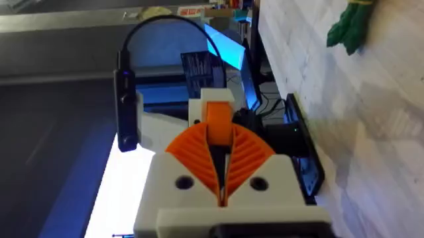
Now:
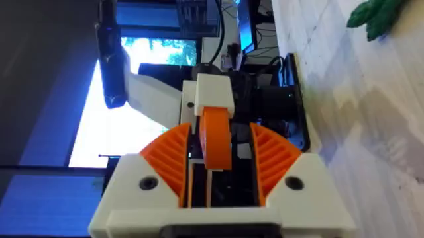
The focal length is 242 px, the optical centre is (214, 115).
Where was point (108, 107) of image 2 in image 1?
[122, 150]
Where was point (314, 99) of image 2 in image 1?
[318, 126]
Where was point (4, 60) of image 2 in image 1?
[30, 143]
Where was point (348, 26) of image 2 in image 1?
[327, 45]
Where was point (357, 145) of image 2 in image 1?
[365, 154]
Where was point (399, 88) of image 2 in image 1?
[385, 84]
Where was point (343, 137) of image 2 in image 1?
[351, 152]
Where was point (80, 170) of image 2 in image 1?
out of view
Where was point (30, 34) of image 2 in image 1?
[56, 117]
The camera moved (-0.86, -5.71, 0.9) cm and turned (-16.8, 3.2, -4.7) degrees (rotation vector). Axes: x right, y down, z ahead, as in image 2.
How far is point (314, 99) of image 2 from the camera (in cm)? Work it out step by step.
Same point in image 1: (318, 126)
Lens distortion: small
Without the rotation = (318, 126) rotated by (16.8, -3.2, 4.7) degrees = (306, 63)
Parallax in y = 63 − 99 = -36 px
Pixels from centre = 63 − 115 = -52 px
Depth = (focal length × move down − pixels from centre × move ahead) ÷ parallax = (242 × (-5.71) − (-52) × 0.9) ÷ (-36) = (-1381.82 − (-46.8)) ÷ (-36) = -1335.02 ÷ (-36) = 37.1 cm
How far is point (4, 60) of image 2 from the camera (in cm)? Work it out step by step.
Same point in image 1: (30, 143)
Lens distortion: small
Without the rotation = (30, 143) rotated by (16.8, -3.2, 4.7) degrees = (5, 54)
Parallax in y = 54 − 60 = -6 px, too small to triangulate
Depth ≈ 245.5 cm
